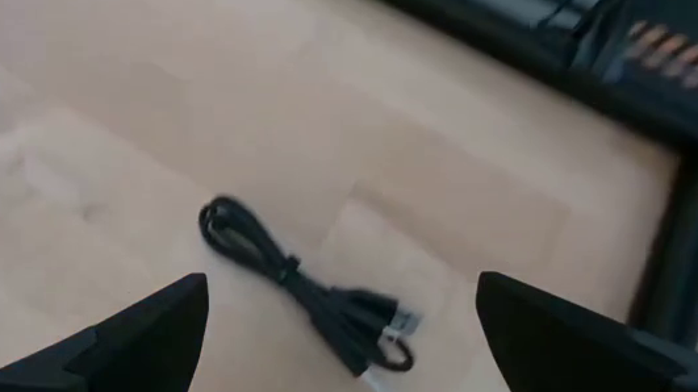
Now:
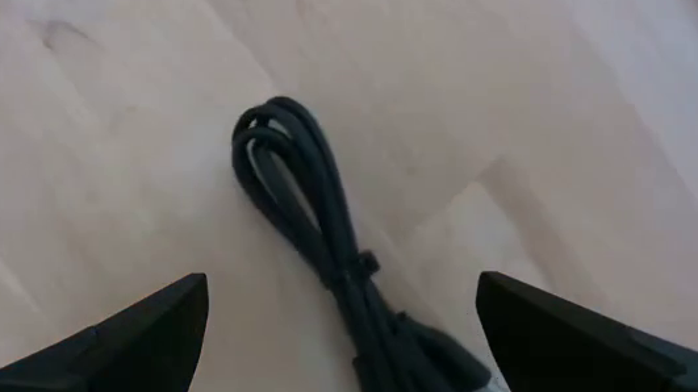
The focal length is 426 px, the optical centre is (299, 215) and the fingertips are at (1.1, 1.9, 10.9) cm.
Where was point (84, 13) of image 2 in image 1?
[100, 196]
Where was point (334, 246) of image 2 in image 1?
[274, 260]
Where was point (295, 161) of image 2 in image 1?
[234, 223]
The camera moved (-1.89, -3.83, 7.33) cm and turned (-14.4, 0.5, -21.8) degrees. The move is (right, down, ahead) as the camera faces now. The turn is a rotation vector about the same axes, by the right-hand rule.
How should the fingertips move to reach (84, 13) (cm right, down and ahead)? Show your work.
Same point in image 1: (100, 196)
Lens distortion: small
Without the rotation = (100, 196) rotated by (14.4, -0.5, 21.8) degrees = (126, 7)
Disparity in x = 126 − 84 = 42 px
Pixels from centre = 126 − 299 = -173 px
Depth = (focal length × move right − pixels from centre × move ahead) ÷ disparity = (426 × (-1.89) − (-173) × 7.33) ÷ 42 = (-805.14 − (-1268.09)) ÷ 42 = 462.95 ÷ 42 = 11.0 cm
Right of the camera = (x − centre x) × depth ÷ focal length = (84 − 299) × 11.0 ÷ 426 = -5.6 cm
Down from the camera = (y − centre y) × depth ÷ focal length = (13 − 215) × 11.0 ÷ 426 = -5.2 cm
From the fingertips = (right, down, depth) − fingertips = (-5.6, -5.2, 11.0) − (1.1, 1.9, 10.9) = (-6.7, -7.1, 0.1) cm
Between the fingers? no
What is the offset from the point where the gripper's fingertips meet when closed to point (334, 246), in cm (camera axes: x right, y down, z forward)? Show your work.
Same point in image 1: (274, 260)
Lens distortion: small
Without the rotation = (274, 260) rotated by (14.4, -0.5, 21.8) degrees = (275, 142)
Disparity in y = 142 − 246 = -104 px
Pixels from centre = 142 − 215 = -73 px
Depth = (focal length × move down − pixels from centre × move ahead) ÷ disparity = (426 × (-3.83) − (-73) × 7.33) ÷ (-104) = (-1631.58 − (-535.09)) ÷ (-104) = -1096.49 ÷ (-104) = 10.5 cm
Right of the camera = (x − centre x) × depth ÷ focal length = (334 − 299) × 10.5 ÷ 426 = 0.9 cm
Down from the camera = (y − centre y) × depth ÷ focal length = (246 − 215) × 10.5 ÷ 426 = 0.8 cm
From the fingertips = (right, down, depth) − fingertips = (0.9, 0.8, 10.5) − (1.1, 1.9, 10.9) = (-0.2, -1.1, -0.4) cm
Between the fingers? maybe
